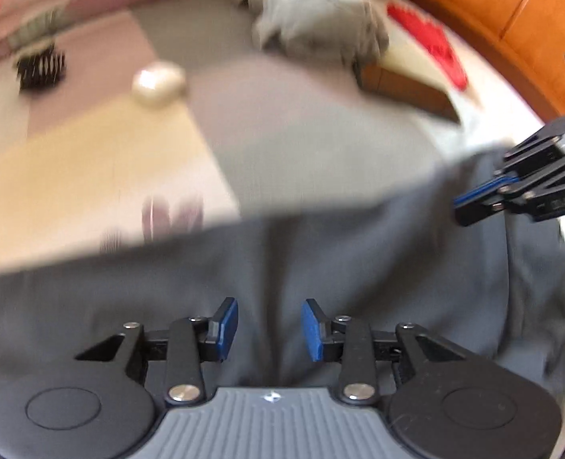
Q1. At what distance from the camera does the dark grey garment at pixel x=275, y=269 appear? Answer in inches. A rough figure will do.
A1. Roughly 8 in from the viewpoint.

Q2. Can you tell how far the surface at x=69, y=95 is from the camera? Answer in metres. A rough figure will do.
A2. 0.24 m.

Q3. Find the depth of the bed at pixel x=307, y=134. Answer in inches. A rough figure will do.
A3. 10 in.

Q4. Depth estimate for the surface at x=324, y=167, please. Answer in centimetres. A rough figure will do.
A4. Its depth is about 25 cm.

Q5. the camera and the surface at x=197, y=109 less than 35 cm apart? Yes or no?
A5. Yes.

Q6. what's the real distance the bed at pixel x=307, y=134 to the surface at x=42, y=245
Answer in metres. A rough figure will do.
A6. Roughly 0.24 m.

